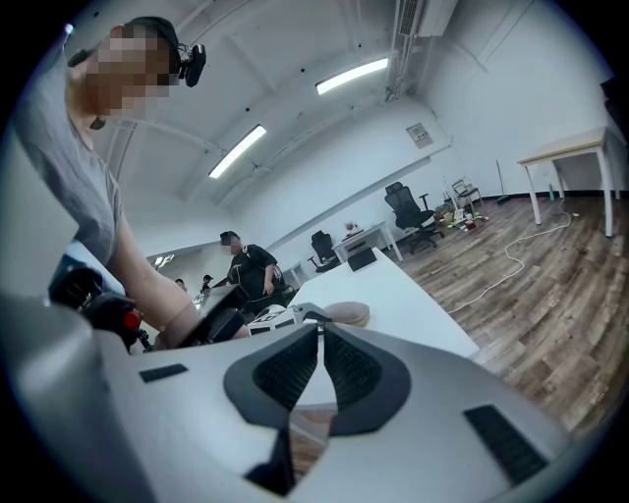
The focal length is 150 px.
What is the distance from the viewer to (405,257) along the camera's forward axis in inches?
89.79

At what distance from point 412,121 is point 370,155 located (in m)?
1.330

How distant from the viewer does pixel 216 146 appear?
170.1cm

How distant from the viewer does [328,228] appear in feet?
10.605

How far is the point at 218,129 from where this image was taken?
1.674 meters

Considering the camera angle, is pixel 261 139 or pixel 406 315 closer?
pixel 406 315

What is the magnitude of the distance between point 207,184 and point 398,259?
4.065m

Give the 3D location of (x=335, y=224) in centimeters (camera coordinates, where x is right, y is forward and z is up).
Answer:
(35.2, 318.5, 51.1)

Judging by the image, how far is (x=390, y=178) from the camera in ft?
9.011

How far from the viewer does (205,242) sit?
2683mm

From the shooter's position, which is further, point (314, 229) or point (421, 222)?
point (314, 229)

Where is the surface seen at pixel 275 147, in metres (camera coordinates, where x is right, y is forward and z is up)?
(-0.928, 2.748, 2.130)

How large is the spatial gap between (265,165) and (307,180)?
981 millimetres

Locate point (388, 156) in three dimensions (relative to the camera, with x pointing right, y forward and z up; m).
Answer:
(1.421, 2.617, 1.878)

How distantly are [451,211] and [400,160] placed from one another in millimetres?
1454

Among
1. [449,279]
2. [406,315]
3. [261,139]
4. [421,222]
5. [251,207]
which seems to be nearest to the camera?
[406,315]

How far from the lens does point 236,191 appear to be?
320.5 centimetres

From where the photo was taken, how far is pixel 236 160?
248.1 centimetres

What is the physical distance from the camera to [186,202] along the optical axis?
247.3cm

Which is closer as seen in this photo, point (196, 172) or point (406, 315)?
point (406, 315)

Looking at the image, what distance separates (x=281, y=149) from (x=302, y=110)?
0.901 metres

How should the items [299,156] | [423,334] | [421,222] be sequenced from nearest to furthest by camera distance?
[423,334]
[421,222]
[299,156]

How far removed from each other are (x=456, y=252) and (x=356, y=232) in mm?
1692
